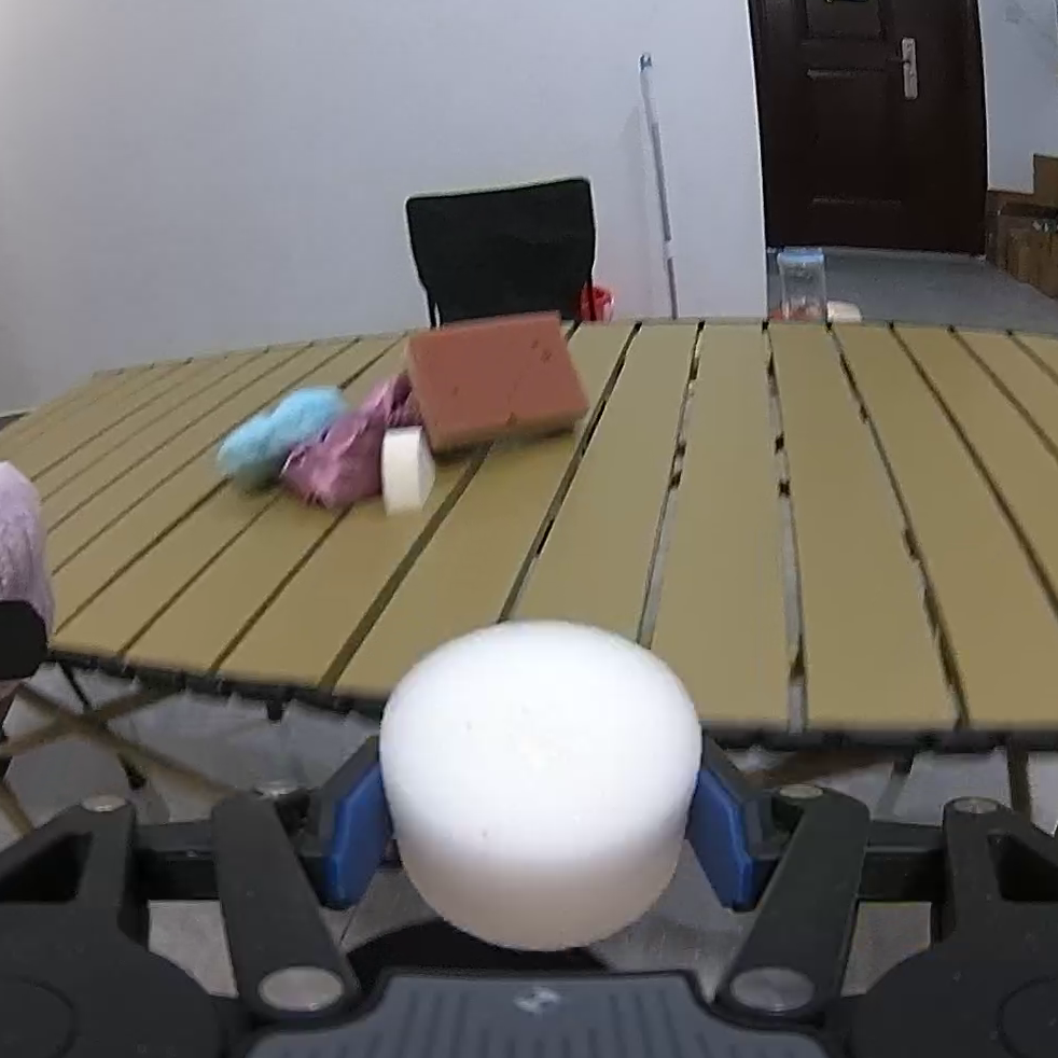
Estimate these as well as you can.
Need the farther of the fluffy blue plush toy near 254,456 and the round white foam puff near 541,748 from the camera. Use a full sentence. Comparing the round white foam puff near 541,748 and the fluffy blue plush toy near 254,456, the more distant object is the fluffy blue plush toy.
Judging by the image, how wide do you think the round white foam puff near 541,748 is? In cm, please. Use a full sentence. To grasp the round white foam puff near 541,748, the gripper must open about 4.8 cm.
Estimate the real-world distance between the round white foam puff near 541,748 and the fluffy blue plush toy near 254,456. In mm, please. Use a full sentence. The distance of the round white foam puff near 541,748 from the fluffy blue plush toy near 254,456 is about 397 mm.
